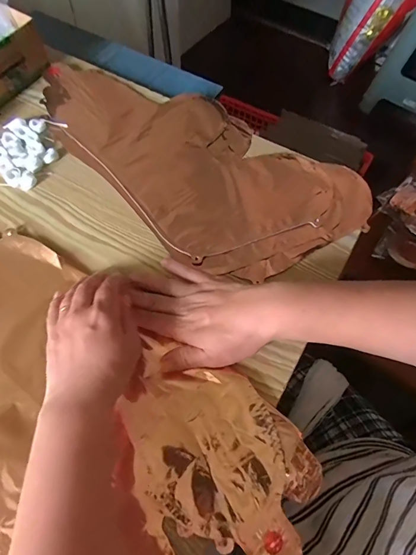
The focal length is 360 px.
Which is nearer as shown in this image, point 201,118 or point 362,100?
point 201,118

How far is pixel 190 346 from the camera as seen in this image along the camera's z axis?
1.127 ft

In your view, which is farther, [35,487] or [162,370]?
[162,370]

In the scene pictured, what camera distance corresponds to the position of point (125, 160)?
1.602 feet

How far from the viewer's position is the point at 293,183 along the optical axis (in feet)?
1.563

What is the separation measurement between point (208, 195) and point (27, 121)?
0.911 ft

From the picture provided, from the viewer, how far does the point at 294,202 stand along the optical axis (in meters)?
0.459

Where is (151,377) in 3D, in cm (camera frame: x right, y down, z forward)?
(-5.5, 9.7, 35.4)

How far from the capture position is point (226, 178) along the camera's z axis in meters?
0.477

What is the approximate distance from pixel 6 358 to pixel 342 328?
12.54 inches

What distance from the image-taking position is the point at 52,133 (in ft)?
1.644

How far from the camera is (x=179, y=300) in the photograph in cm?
36.8

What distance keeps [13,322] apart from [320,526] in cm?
36.3

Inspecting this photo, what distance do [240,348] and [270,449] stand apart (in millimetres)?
92

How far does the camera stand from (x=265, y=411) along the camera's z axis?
0.335 meters

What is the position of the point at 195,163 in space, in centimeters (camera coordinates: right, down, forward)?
(-1.6, -15.2, 48.7)

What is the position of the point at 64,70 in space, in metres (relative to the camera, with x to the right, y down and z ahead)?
(-0.221, -0.318, 0.558)

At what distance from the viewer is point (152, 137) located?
20.04 inches

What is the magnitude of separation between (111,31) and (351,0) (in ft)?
4.349

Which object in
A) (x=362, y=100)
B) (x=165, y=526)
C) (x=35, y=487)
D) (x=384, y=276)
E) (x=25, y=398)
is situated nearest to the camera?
(x=35, y=487)

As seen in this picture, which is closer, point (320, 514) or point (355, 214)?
point (320, 514)

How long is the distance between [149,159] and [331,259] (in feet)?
0.894

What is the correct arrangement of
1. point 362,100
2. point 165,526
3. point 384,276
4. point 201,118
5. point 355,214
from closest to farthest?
point 165,526, point 355,214, point 201,118, point 384,276, point 362,100
